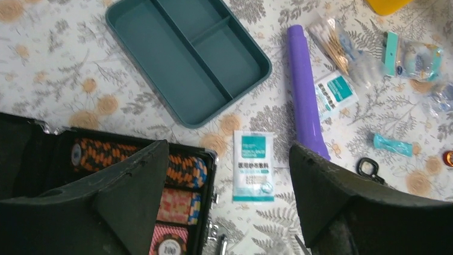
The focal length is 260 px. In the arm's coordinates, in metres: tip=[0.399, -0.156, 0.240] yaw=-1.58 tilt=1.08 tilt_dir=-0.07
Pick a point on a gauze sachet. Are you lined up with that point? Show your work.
Gauze sachet: pixel (252, 179)
Spot straight below the gripper: (209, 157)
Offset right in the image: about 0.063 m
Offset up in the image: about -0.029 m
Image right, in the arm's axes = (cos(yaw), sin(yaw)) = (cos(-1.58), sin(-1.58)) = (-0.009, -1.000)
Image up, in the arm's axes = (-sin(yaw), cos(yaw)) = (1.000, -0.009)
Move = offset right * image right + offset up * image up = 0.063 * (-0.009, -1.000) + (-0.029) * (1.000, -0.009) = (-0.030, -0.063) m
Target = tip + move = (0.399, -0.156) + (-0.030, -0.063) = (0.369, -0.219) m
Distance to move = sqrt((-0.030)^2 + (-0.063)^2) = 0.070 m
Lined up (within 0.02 m)? 0.070 >= 0.02, so no
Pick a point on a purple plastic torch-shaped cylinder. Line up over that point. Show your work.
Purple plastic torch-shaped cylinder: pixel (309, 137)
Spot straight below the gripper: (209, 157)
Offset right in the image: about 0.136 m
Offset up in the image: about 0.029 m
Image right, in the arm's axes = (cos(yaw), sin(yaw)) = (cos(-1.58), sin(-1.58)) = (-0.009, -1.000)
Image up, in the arm's axes = (-sin(yaw), cos(yaw)) = (1.000, -0.009)
Move = offset right * image right + offset up * image up = 0.136 * (-0.009, -1.000) + 0.029 * (1.000, -0.009) = (0.028, -0.136) m
Target = tip + move = (0.399, -0.156) + (0.028, -0.136) = (0.427, -0.292) m
Distance to move = sqrt(0.028^2 + (-0.136)^2) = 0.139 m
Lined up before moving (within 0.02 m)? 0.139 >= 0.02, so no
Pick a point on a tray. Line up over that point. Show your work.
Tray: pixel (188, 44)
Spot straight below the gripper: (209, 157)
Offset right in the image: about -0.033 m
Offset up in the image: about 0.162 m
Image right, in the arm's axes = (cos(yaw), sin(yaw)) = (cos(-1.58), sin(-1.58)) = (-0.009, -1.000)
Image up, in the arm's axes = (-sin(yaw), cos(yaw)) = (1.000, -0.009)
Move = offset right * image right + offset up * image up = -0.033 * (-0.009, -1.000) + 0.162 * (1.000, -0.009) = (0.162, 0.032) m
Target = tip + move = (0.399, -0.156) + (0.162, 0.032) = (0.561, -0.124) m
Distance to move = sqrt(0.162^2 + 0.032^2) = 0.165 m
Lined up before moving (within 0.02 m)? 0.165 >= 0.02, so no
